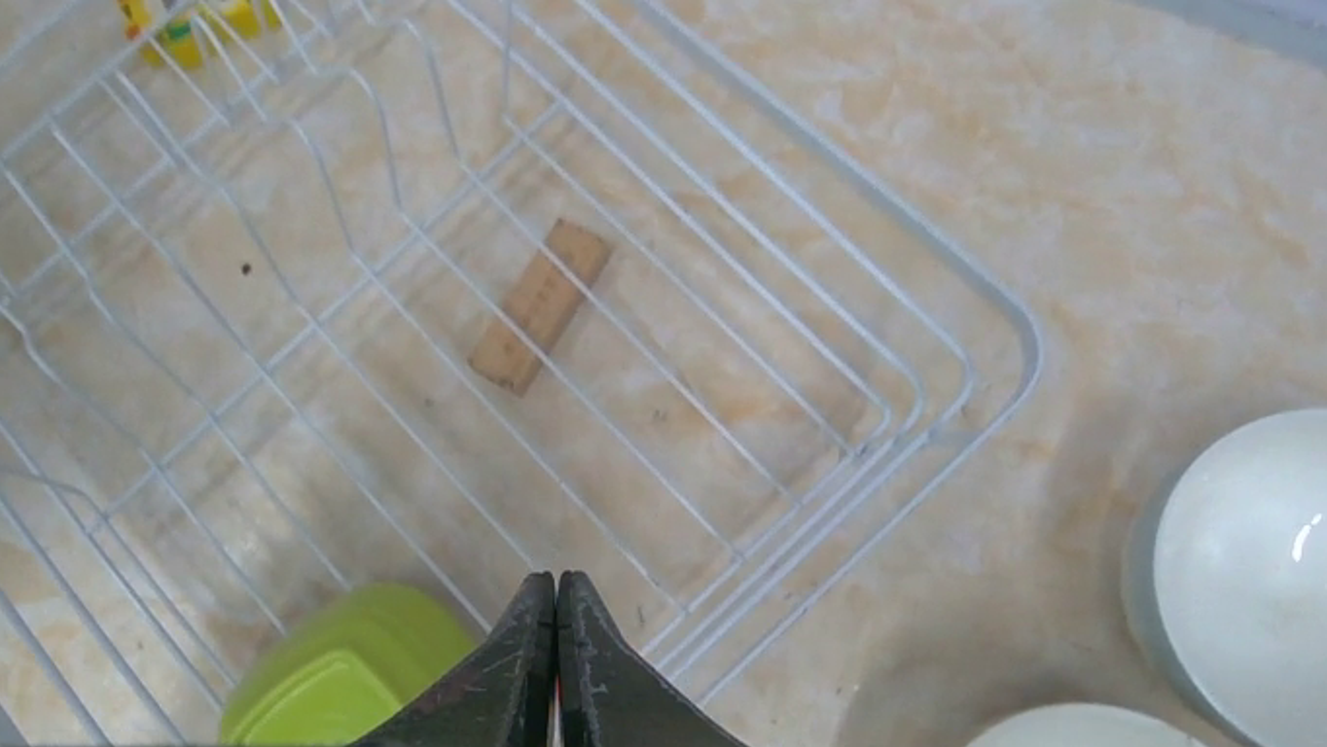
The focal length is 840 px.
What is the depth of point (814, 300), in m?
0.360
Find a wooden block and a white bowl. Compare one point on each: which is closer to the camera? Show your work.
Wooden block: pixel (541, 300), depth ~ 35.6 cm
White bowl: pixel (1263, 555), depth ~ 30.9 cm
Comparison: 30.9 < 35.6
Closer: white bowl
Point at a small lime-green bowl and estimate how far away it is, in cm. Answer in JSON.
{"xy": [382, 642], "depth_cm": 28.4}
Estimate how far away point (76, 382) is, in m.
0.388
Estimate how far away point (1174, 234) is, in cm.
35.0
